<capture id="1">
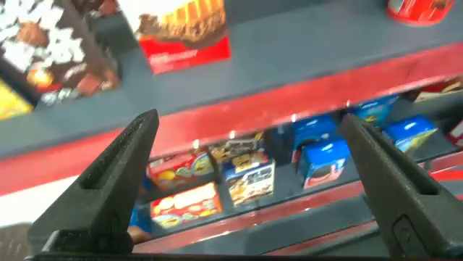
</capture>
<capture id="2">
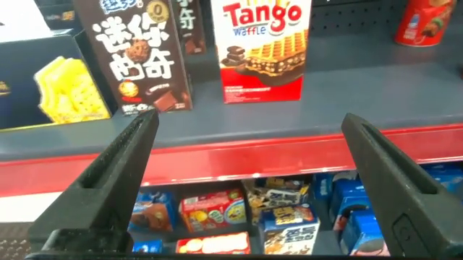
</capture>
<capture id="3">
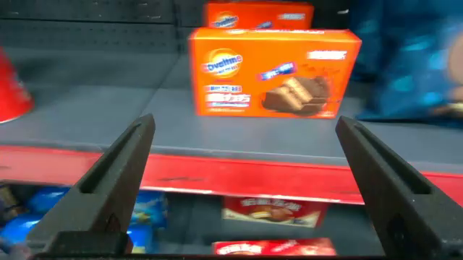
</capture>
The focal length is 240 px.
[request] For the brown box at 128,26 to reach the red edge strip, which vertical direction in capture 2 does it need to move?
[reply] down
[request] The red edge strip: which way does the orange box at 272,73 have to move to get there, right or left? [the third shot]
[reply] left
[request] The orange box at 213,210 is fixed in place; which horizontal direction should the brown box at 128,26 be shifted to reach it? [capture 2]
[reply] right
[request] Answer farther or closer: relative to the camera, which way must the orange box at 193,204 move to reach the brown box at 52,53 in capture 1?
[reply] closer
